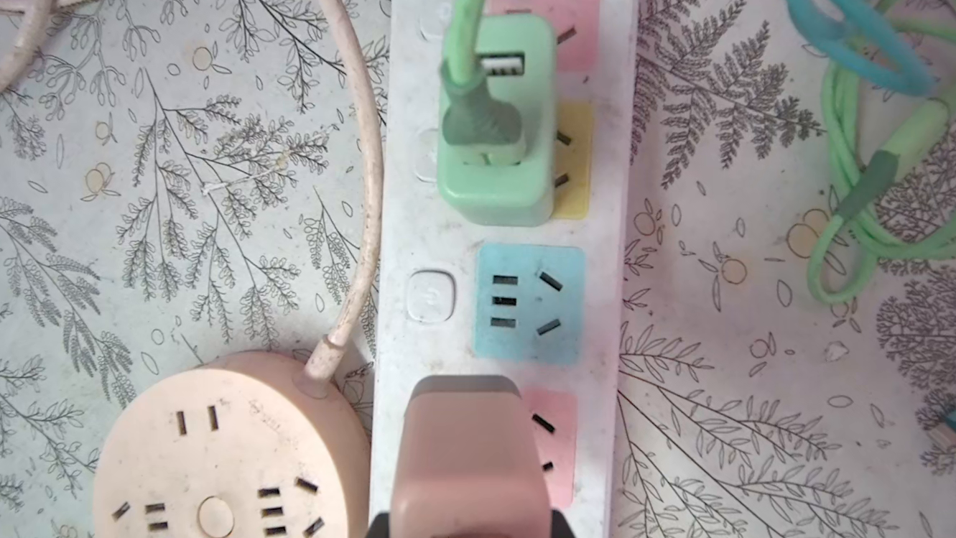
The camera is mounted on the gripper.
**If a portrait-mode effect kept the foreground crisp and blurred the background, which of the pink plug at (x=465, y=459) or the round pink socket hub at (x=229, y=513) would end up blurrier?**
the round pink socket hub

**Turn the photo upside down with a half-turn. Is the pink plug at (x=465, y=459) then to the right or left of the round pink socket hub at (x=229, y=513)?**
left

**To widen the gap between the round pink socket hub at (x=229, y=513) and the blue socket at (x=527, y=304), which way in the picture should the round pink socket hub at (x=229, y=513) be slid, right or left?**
left

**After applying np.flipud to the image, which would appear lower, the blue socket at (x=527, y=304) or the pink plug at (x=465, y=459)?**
the blue socket

